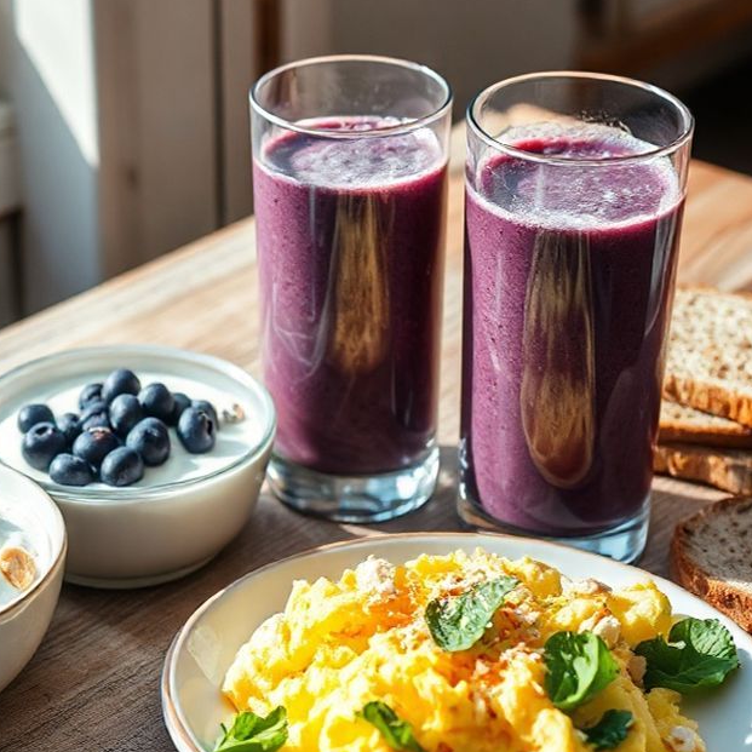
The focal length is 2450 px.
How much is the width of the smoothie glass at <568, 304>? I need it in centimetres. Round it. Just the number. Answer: 7
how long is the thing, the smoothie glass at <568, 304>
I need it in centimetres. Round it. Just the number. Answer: 15
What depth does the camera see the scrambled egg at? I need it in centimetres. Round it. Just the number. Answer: 70
